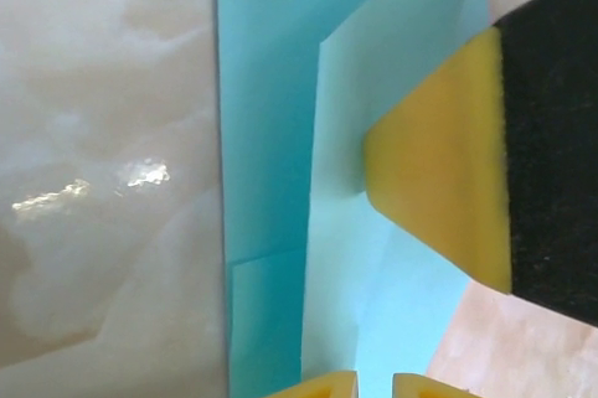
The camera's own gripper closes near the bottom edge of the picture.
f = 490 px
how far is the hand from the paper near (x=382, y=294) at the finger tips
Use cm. About 3.7 centimetres
